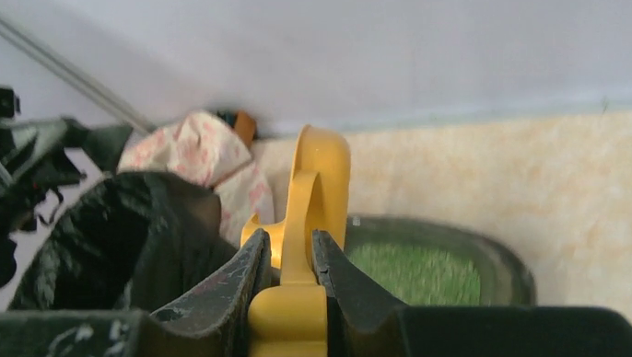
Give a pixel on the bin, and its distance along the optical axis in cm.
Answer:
[118, 233], 49.4 cm

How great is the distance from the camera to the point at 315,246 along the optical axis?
12.2 centimetres

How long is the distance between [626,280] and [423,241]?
0.191 m

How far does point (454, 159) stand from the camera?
0.543m

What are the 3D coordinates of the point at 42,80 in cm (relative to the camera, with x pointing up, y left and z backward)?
(20.8, 57.9, -82.2)

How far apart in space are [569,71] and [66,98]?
93.5cm

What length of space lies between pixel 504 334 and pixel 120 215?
51.9cm

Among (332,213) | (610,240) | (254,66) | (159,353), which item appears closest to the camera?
(159,353)

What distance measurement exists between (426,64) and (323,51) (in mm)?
149

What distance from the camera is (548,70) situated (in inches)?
19.45

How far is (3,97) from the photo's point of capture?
0.472 metres

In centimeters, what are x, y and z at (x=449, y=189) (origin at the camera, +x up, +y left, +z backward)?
(-1.4, -17.3, -52.4)

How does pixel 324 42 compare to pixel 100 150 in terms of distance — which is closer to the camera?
pixel 100 150

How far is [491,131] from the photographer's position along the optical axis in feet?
1.761

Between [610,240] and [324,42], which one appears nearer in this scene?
[610,240]

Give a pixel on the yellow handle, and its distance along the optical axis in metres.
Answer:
[315, 178], 0.193 metres

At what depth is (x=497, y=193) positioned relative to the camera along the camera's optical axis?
48.5cm

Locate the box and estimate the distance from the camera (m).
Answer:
[504,261], 0.379 m

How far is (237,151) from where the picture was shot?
76.1 cm

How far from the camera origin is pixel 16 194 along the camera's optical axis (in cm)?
44.7
